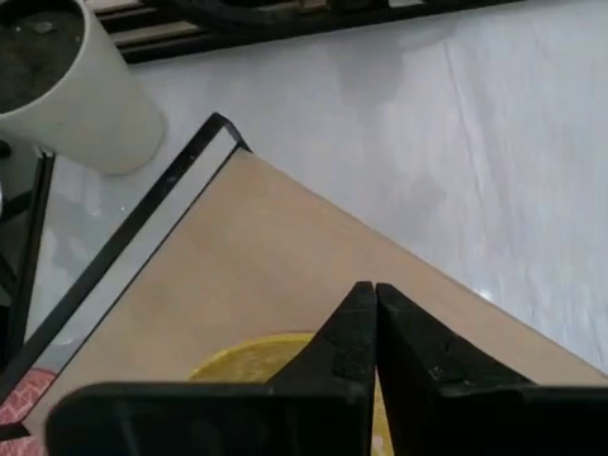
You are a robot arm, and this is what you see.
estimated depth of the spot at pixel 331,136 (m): 0.410
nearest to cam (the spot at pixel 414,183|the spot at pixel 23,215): spot at pixel 414,183
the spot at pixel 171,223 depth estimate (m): 0.239
